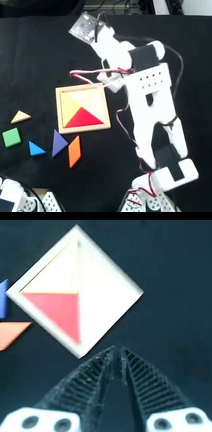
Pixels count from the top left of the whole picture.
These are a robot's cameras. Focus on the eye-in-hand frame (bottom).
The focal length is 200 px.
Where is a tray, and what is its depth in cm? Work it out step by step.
Pixel: (124, 286)
Endpoints: (40, 258), (110, 328)
Size in pixels = √((110 - 40)² + (328 - 258)²) = 99 px
Physical size ≈ 12.2 cm
Depth = focal length × physical size / size in pixels = 200 × 12.2 / 99 = 24.6 cm
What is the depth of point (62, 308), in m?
0.256
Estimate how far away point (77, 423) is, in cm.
7.2
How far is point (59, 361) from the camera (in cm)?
26.7
